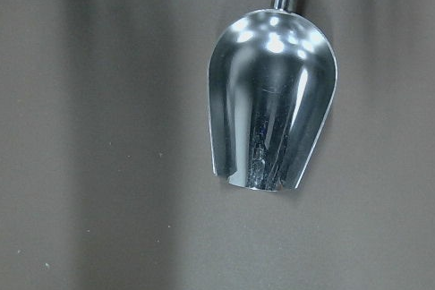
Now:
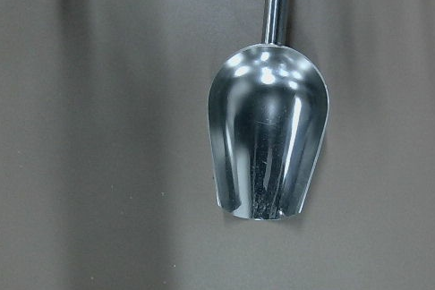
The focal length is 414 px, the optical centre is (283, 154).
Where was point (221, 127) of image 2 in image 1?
[222, 92]
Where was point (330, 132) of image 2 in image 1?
[337, 105]
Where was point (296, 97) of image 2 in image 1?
[304, 67]
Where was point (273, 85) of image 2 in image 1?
[280, 52]
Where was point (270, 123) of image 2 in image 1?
[275, 92]
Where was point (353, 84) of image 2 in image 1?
[367, 56]
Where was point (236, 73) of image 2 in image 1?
[241, 38]
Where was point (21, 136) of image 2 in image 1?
[21, 84]
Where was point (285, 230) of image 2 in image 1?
[280, 202]
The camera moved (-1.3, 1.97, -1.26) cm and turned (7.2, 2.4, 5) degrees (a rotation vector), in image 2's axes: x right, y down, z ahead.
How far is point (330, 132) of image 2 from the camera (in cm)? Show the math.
Match in image 1: (337, 105)
Lens distortion: small
Without the rotation = (337, 105) rotated by (-7.2, -2.4, -5) degrees = (317, 154)
Disparity in y = 154 − 132 = 22 px
Pixels from centre = 154 − 154 = 0 px
Depth = (focal length × move down − pixels from centre × move ahead) ÷ disparity = (414 × 1.97 − 0 × (-1.26)) ÷ 22 = (815.58 − 0) ÷ 22 = 815.58 ÷ 22 = 37.1 cm
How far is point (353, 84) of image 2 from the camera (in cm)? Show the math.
Match in image 1: (367, 56)
Lens distortion: small
Without the rotation = (367, 56) rotated by (-7.2, -2.4, -5) degrees = (341, 104)
Disparity in y = 104 − 84 = 20 px
Pixels from centre = 104 − 154 = -50 px
Depth = (focal length × move down − pixels from centre × move ahead) ÷ disparity = (414 × 1.97 − (-50) × (-1.26)) ÷ 20 = (815.58 − 63) ÷ 20 = 752.58 ÷ 20 = 37.6 cm
